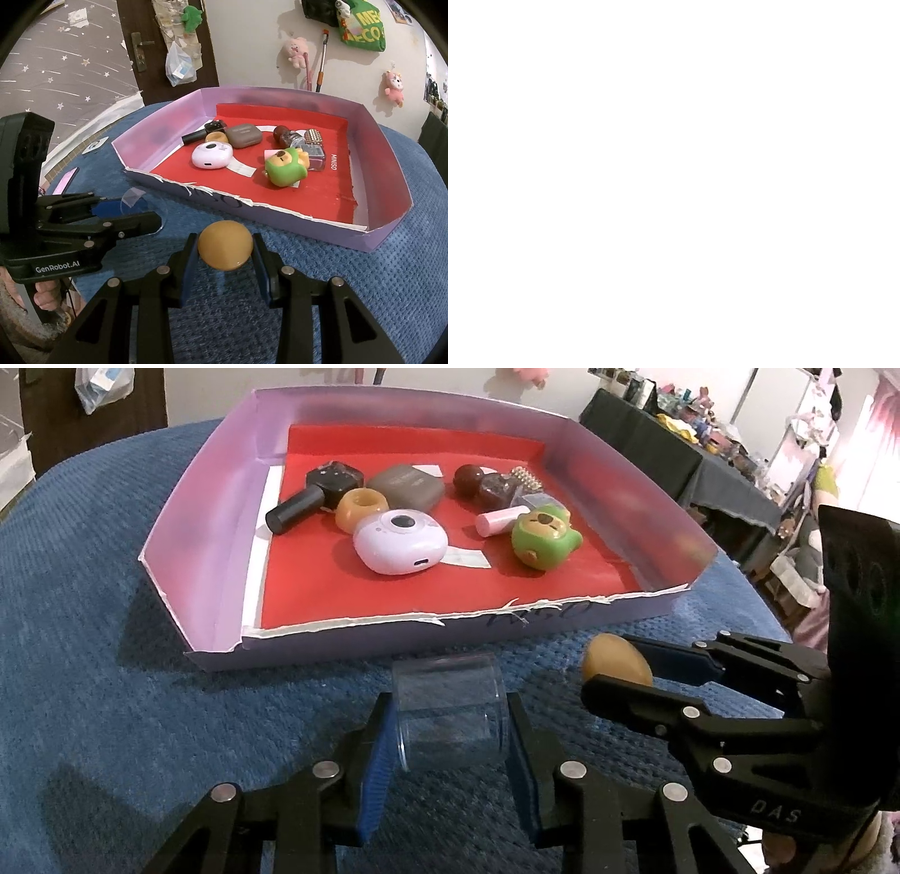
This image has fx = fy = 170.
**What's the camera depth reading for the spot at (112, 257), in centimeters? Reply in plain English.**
It's about 15.1 cm away.

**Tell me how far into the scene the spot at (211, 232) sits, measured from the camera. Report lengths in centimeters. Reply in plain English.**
Its depth is about 11.9 cm.

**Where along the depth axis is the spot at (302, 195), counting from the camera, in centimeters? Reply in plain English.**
16.5 cm from the camera.

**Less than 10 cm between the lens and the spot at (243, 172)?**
No

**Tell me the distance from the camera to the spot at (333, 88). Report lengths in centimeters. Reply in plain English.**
I'd say 87.0 cm.

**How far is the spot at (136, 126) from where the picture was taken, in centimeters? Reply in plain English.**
Roughly 21.7 cm from the viewpoint.

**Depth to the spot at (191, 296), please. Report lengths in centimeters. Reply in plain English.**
Roughly 11.9 cm.

